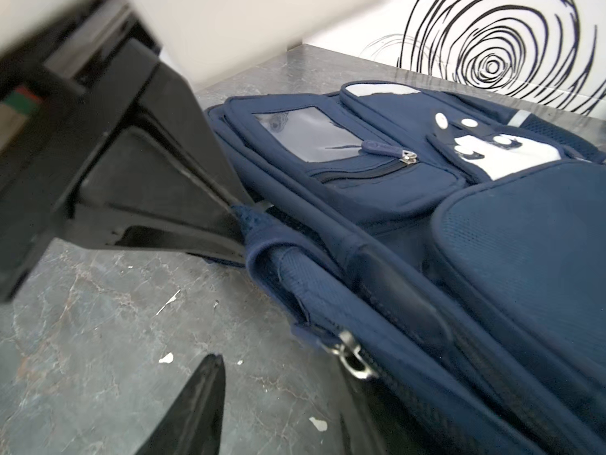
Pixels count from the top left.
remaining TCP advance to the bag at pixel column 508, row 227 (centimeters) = 5
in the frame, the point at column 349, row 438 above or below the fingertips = below
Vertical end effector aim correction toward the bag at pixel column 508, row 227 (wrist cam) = up
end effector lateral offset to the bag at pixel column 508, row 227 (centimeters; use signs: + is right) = 11
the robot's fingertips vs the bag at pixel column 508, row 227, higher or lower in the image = lower
